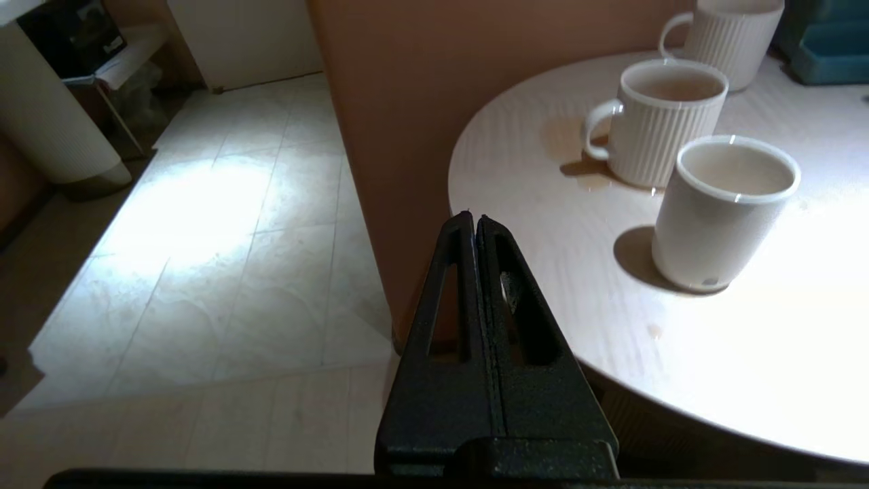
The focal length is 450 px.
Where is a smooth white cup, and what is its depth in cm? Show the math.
Location: (722, 158)
Opposite edges: (697, 291), (748, 137)
Size in the image = sqrt((748 - 697)^2 + (291 - 137)^2) = 162 px
Actual size: about 12.5 cm
Depth = focal length * actual size / size in the image = 450 * 12.5 / 162 = 34.7 cm
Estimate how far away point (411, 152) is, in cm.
80.3
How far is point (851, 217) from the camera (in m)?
0.408
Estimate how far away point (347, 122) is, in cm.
75.2
